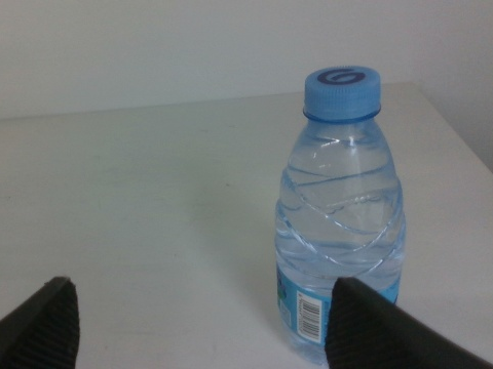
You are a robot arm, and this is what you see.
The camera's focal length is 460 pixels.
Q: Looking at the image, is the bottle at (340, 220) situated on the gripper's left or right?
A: Right
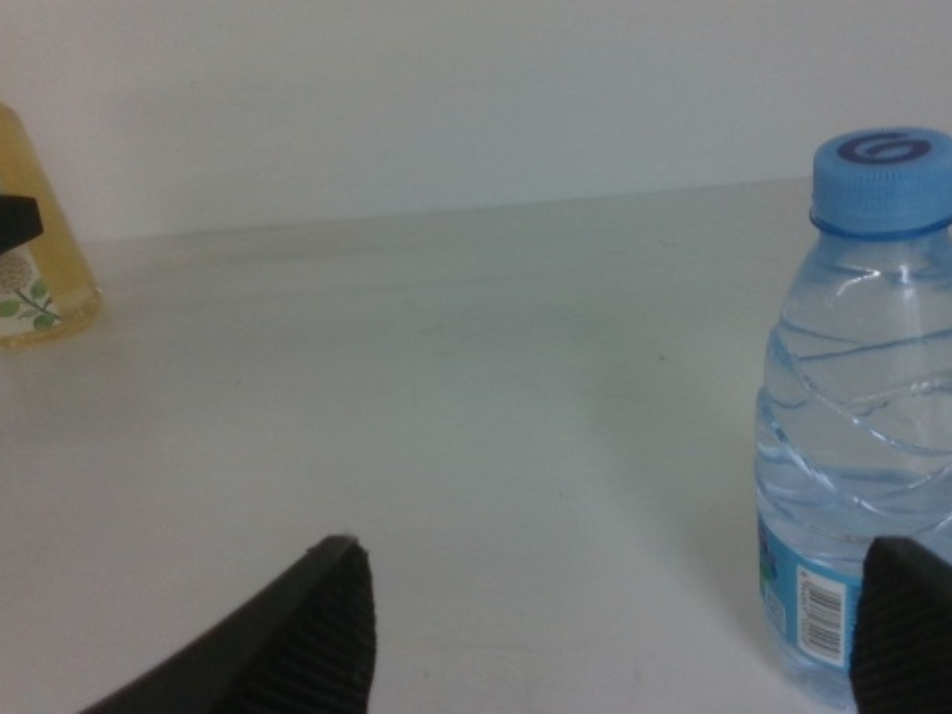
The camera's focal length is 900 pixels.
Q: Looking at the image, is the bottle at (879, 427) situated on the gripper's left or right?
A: Right
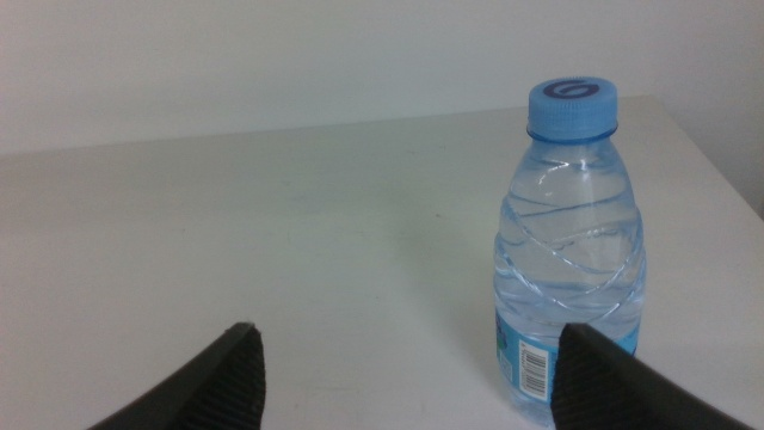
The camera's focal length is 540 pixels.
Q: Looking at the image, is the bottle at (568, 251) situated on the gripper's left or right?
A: Right
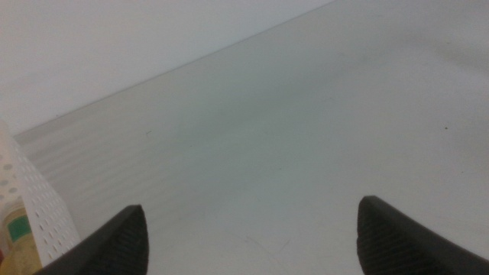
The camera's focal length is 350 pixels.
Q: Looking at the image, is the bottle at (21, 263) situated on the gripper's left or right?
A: Left
